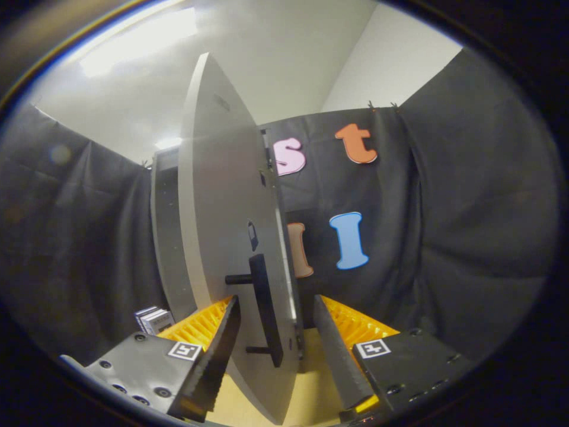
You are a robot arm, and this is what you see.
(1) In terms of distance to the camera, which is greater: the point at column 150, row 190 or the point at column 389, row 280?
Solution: point at column 150, row 190
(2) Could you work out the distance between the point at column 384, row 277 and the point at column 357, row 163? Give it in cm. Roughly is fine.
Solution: 61
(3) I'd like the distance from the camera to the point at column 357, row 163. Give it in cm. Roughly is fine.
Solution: 82
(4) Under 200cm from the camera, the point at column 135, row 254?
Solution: Yes.
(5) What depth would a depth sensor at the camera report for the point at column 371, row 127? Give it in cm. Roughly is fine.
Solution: 81
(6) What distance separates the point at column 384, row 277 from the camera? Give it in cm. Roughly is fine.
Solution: 76
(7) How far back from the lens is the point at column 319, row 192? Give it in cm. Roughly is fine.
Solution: 85
